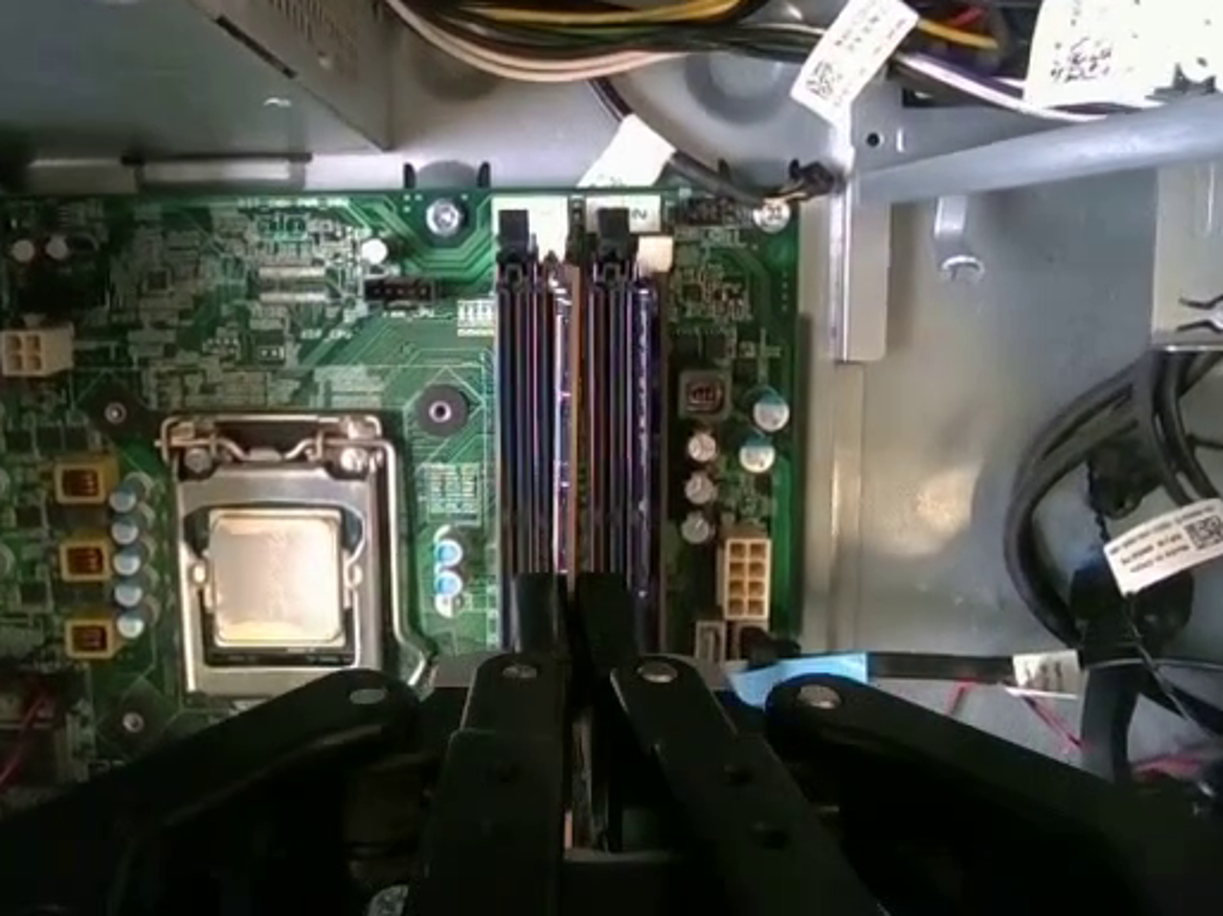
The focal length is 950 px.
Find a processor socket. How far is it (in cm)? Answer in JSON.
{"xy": [275, 595], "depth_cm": 21.6}
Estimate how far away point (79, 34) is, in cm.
9.7
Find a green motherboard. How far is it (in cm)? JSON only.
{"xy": [139, 461], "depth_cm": 21.6}
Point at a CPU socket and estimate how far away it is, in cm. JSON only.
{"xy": [287, 497], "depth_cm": 21.3}
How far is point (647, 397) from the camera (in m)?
0.200
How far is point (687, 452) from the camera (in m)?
0.203
